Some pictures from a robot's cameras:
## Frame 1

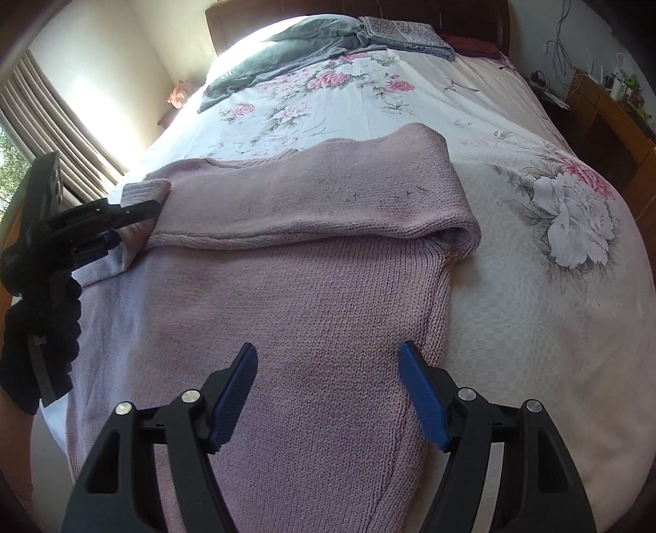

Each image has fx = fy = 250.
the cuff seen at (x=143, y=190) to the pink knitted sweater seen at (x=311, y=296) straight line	25.4 cm
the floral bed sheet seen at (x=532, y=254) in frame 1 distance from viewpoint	15.9 cm
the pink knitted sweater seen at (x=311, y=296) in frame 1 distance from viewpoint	15.0 cm
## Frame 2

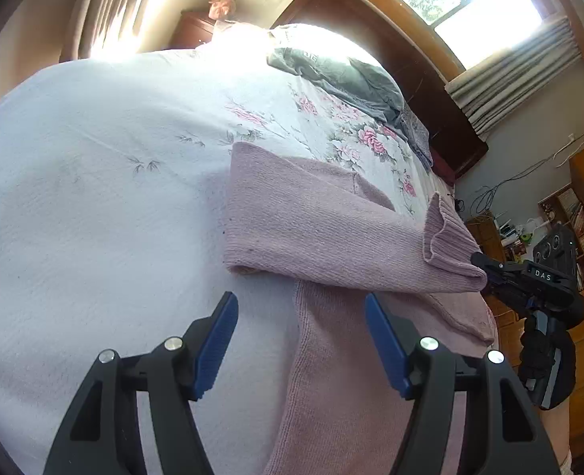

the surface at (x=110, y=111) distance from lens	20.1 cm
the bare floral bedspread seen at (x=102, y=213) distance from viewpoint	15.9 cm
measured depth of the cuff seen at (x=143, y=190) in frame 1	23.0 cm
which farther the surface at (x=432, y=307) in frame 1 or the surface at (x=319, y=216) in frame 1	The surface at (x=319, y=216) in frame 1
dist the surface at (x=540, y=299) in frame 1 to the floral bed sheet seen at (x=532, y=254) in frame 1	5.1 cm
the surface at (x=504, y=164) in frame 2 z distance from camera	150.9 cm
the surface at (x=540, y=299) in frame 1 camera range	13.0 cm
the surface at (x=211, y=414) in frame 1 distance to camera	6.6 cm
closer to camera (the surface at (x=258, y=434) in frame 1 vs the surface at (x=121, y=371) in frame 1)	The surface at (x=258, y=434) in frame 1
